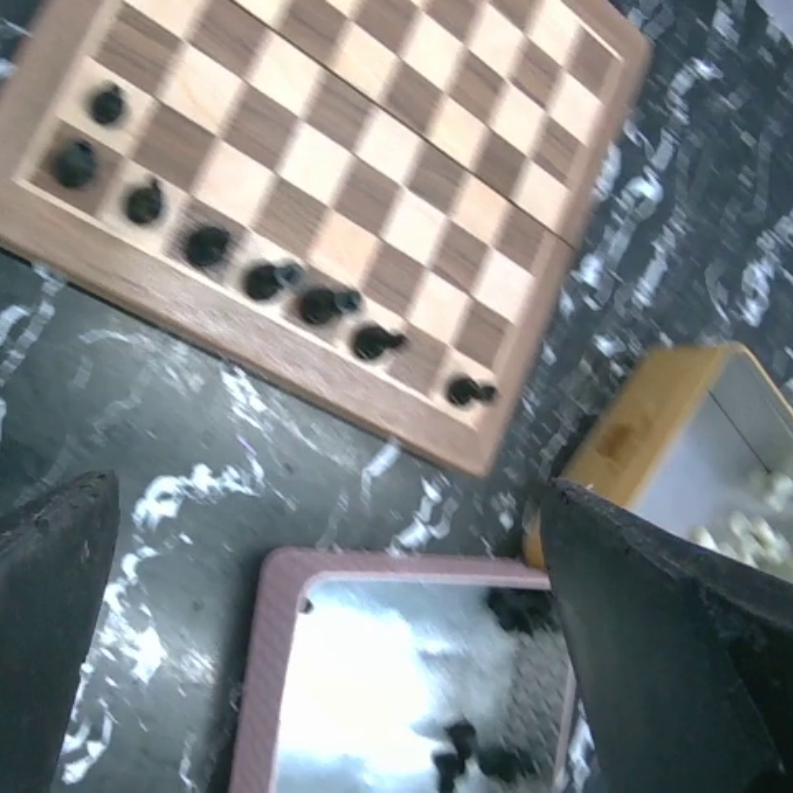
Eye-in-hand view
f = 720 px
Measured from the board near (377, 132), is the pawn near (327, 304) up or down in the camera frame?
down
Is the board near (377, 132) located left or right of the gripper in the camera view?
right
Does a 11 cm forward stroke of the gripper carry the fingertips past the pawn?
no
